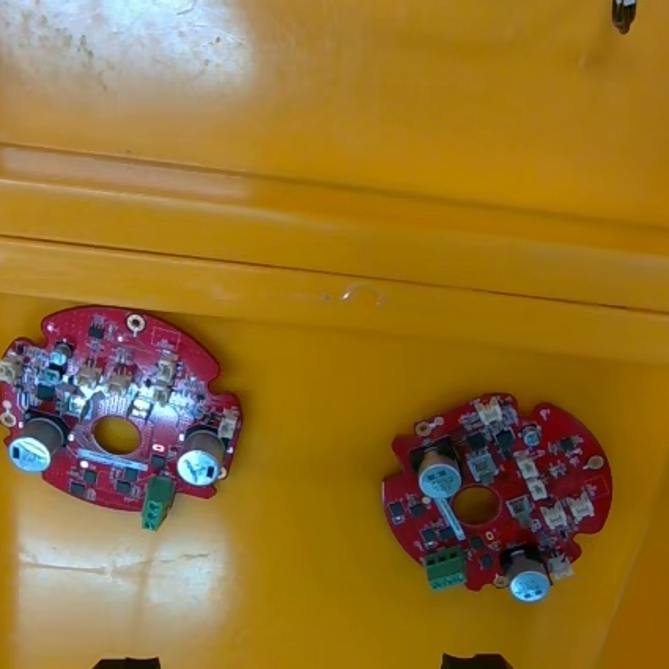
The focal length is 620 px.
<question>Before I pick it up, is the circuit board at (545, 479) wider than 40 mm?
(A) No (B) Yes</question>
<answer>B</answer>
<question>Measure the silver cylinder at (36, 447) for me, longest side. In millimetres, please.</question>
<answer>21 mm</answer>
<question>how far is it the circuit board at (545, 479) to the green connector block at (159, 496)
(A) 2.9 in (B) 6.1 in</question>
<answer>B</answer>
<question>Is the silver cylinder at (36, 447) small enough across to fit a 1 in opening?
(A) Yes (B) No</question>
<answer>A</answer>
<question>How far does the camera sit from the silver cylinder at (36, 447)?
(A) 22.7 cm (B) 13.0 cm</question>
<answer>A</answer>
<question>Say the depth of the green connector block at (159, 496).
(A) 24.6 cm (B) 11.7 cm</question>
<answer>A</answer>
